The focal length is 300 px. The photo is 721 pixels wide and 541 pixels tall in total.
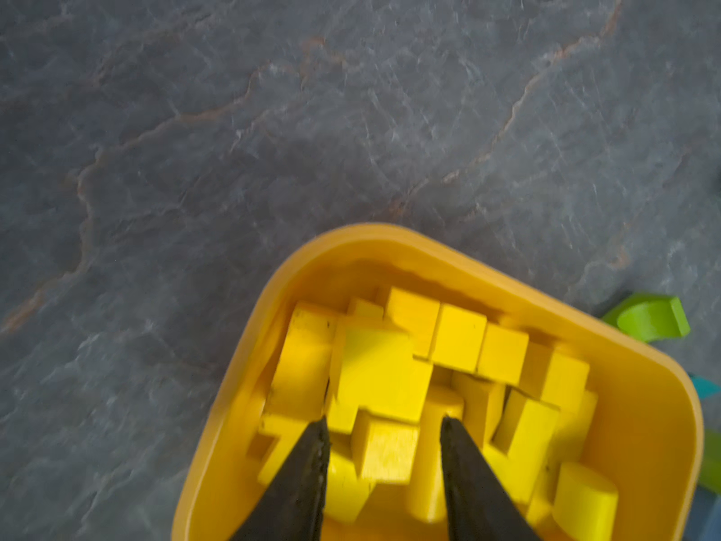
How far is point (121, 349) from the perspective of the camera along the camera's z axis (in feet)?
0.550

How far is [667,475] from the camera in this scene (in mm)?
162

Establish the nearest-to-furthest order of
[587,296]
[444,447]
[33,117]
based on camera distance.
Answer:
1. [444,447]
2. [33,117]
3. [587,296]

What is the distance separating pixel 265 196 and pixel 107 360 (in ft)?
0.375

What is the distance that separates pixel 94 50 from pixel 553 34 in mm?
283

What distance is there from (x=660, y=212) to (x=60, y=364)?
0.406 m

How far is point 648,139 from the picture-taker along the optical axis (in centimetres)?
22.4

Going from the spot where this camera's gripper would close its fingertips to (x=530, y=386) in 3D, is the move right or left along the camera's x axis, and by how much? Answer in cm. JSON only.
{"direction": "right", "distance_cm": 9.9}

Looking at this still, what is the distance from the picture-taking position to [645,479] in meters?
0.169

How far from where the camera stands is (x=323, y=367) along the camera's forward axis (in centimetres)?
16.1

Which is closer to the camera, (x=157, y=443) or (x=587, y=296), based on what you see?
(x=157, y=443)

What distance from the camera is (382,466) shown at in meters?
0.158

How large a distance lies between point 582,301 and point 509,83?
6.15 inches

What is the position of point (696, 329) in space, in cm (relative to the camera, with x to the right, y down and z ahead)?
(28.0, 4.6, 23.7)

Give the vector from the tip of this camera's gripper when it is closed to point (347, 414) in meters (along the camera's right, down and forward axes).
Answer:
(-0.012, 0.019, 0.059)

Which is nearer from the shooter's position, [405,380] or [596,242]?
[405,380]

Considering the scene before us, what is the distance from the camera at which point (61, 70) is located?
6.29 inches

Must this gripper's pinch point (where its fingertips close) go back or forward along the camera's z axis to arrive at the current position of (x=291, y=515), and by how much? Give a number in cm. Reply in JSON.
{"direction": "back", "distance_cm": 3.3}

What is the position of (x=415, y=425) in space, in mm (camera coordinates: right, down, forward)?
(30, 77, 161)

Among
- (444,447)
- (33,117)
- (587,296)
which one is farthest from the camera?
(587,296)

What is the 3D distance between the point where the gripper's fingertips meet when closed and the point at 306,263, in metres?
0.062

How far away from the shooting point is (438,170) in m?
0.195

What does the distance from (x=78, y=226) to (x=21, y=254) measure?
0.027 m

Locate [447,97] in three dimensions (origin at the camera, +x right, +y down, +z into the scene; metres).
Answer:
(0.057, -0.106, 0.195)

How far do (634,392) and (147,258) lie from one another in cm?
29.1

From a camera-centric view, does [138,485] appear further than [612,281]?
No

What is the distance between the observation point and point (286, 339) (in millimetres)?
153
